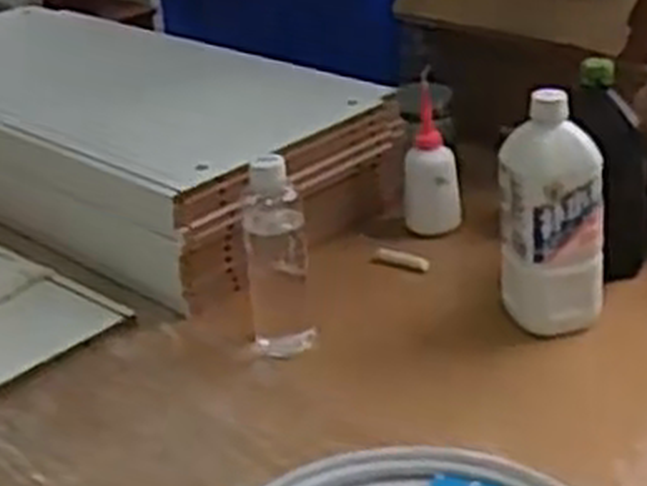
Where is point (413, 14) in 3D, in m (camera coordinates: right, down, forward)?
(0.121, -0.308, 1.556)

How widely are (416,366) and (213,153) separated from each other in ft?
1.698

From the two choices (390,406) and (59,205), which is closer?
(390,406)

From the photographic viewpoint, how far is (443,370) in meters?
1.117

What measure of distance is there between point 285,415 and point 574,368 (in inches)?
10.77

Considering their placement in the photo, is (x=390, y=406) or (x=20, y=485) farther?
(x=390, y=406)

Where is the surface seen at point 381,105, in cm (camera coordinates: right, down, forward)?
(6.8, -16.1, 135.6)

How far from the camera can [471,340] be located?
1154 mm

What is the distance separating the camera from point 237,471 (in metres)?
0.968

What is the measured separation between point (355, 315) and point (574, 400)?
0.800ft

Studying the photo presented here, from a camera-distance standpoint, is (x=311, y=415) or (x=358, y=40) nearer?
(x=311, y=415)

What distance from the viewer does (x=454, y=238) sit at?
4.352 feet

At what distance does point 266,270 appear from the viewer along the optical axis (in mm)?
1102

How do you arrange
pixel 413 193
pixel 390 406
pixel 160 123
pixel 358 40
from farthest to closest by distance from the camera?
pixel 358 40
pixel 160 123
pixel 413 193
pixel 390 406

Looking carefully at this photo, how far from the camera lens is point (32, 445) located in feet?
3.310

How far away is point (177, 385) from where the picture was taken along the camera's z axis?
3.554 ft

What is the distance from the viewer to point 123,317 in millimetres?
1219

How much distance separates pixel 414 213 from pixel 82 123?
0.459 m

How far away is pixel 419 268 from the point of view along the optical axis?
49.81 inches

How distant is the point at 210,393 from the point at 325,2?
82.0 centimetres

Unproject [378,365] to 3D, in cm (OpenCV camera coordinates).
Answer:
(5.2, 11.6, 111.9)

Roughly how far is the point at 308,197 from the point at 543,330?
0.295 m

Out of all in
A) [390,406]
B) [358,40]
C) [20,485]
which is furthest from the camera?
[358,40]
